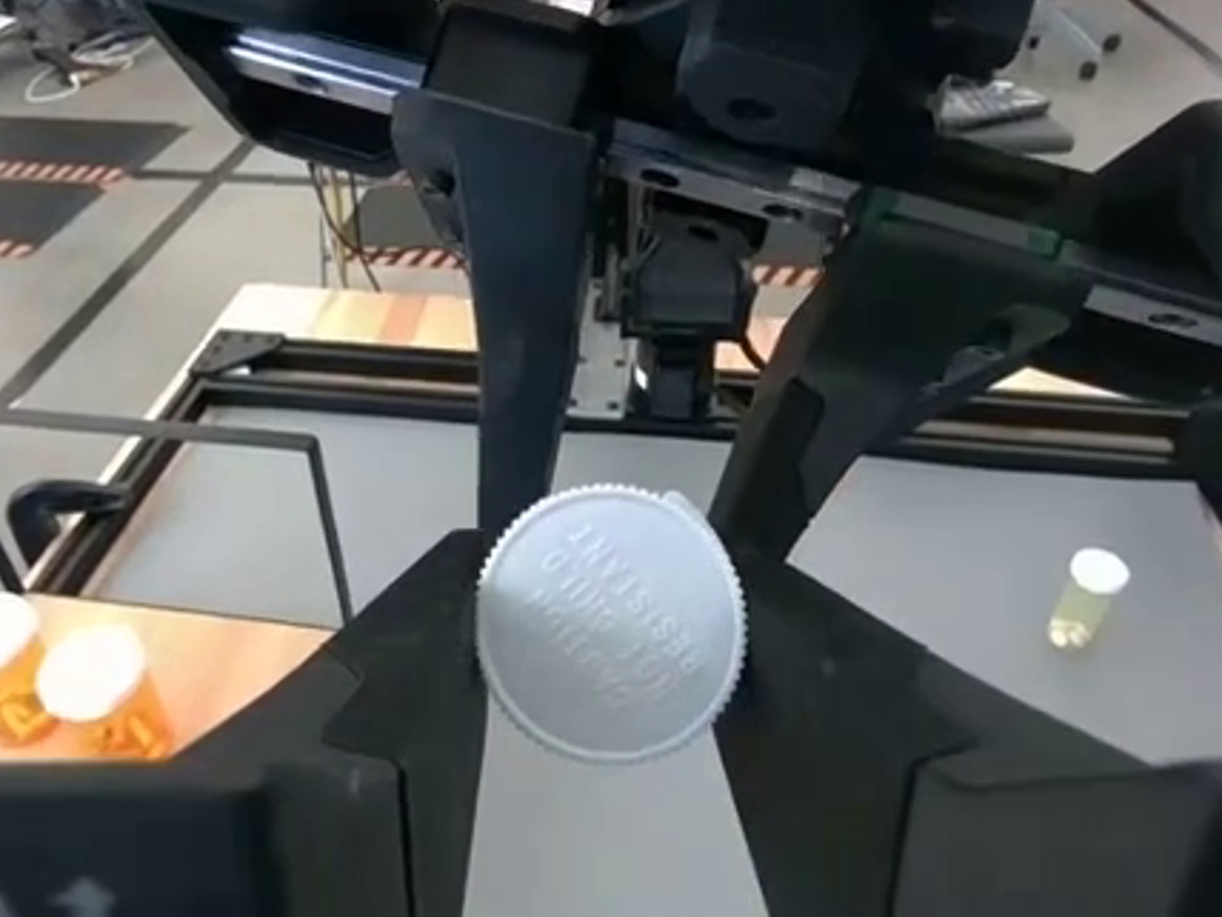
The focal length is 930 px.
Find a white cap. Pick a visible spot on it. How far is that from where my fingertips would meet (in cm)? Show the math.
Where the fingertips would meet: pixel (596, 575), depth ~ 11.0 cm
White cap: pixel (606, 589), depth ~ 8.7 cm
Forward = object depth - fingertip depth = 8.7 - 11.0 = -2.3 cm
Right of the fingertips ~ -0.1 cm
Down from the fingertips ~ -0.3 cm
Total distance = sqrt(forward**2 + right**2 + down**2) = sqrt((-2.3)**2 + (-0.1)**2 + (-0.3)**2) = 2.3 cm
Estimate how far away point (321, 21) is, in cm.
12.5
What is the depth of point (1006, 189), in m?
0.13
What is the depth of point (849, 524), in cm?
60.4
